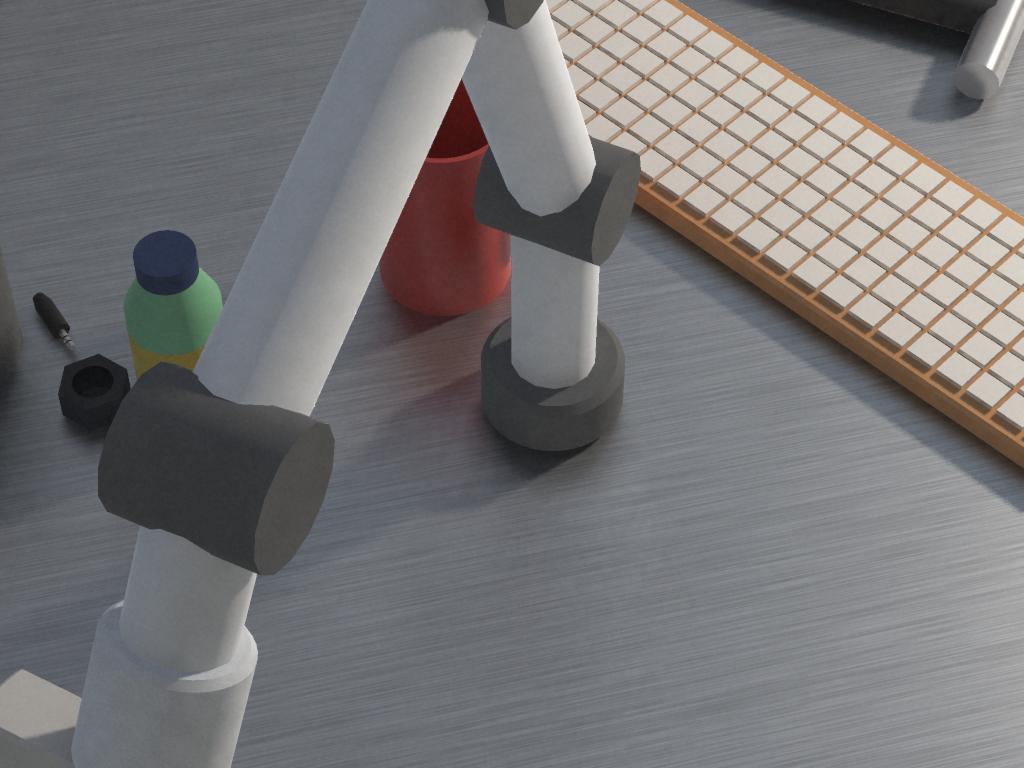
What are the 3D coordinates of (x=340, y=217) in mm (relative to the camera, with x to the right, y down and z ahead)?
(-59, -57, 822)

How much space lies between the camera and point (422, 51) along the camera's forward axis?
84.6cm

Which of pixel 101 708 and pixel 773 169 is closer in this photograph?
pixel 101 708

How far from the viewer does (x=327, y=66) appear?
1384mm

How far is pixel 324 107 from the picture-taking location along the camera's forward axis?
2.768 feet

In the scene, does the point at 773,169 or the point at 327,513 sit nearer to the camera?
the point at 327,513

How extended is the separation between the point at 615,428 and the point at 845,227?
0.580 ft

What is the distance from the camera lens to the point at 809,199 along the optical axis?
129.5 centimetres

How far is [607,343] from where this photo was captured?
120.8 cm

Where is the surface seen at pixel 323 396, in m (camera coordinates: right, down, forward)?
(-0.097, 0.006, 1.230)

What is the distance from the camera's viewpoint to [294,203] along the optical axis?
82.5cm

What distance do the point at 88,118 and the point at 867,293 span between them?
1.471 ft

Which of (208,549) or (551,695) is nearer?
(208,549)

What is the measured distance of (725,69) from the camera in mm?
1359

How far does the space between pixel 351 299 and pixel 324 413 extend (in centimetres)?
40.3

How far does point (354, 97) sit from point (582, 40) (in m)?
0.553

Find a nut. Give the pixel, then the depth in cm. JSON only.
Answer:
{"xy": [89, 378], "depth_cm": 122.7}

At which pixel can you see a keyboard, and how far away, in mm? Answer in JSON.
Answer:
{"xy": [811, 204], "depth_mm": 1293}

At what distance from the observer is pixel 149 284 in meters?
1.133
